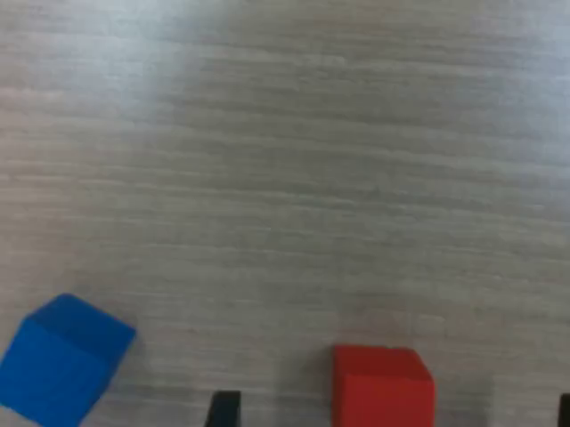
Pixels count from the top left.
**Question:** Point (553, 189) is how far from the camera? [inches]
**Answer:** I'd estimate 6.5 inches.

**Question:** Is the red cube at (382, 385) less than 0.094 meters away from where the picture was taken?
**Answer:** No

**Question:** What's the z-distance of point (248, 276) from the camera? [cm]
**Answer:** Looks like 16.8 centimeters.

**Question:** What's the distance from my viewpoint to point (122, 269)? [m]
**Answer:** Somewhere near 0.168 meters.

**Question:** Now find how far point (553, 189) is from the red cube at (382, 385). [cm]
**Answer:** Approximately 7.9 centimeters.

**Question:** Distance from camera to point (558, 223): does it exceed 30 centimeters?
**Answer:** No

